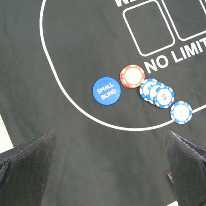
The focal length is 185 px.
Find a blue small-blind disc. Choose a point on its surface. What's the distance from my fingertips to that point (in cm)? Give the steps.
Where the fingertips would meet: at (109, 134), depth ≈ 14.8 cm
Blue small-blind disc: at (106, 90), depth ≈ 31.8 cm
Forward = object depth − fingertip depth = 31.8 − 14.8 = 17.0 cm
Right of the fingertips ≈ -1.6 cm
Down from the fingertips ≈ -4.9 cm
Distance = √(forward² + right² + down²) = √(17.0² + (-1.6)² + (-4.9)²) = 17.8 cm
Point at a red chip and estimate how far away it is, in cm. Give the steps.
Location: (132, 76)
Opposite edges: (120, 76), (144, 76)
Span in the image = 144 − 120 = 24 px
Physical span ≈ 4.3 cm
Distance = focal length × physical span ÷ span in the image = 185 × 4.3 ÷ 24 = 33.1 cm
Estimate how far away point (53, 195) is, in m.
0.305
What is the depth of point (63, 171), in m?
0.309
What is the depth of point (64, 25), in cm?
32.5
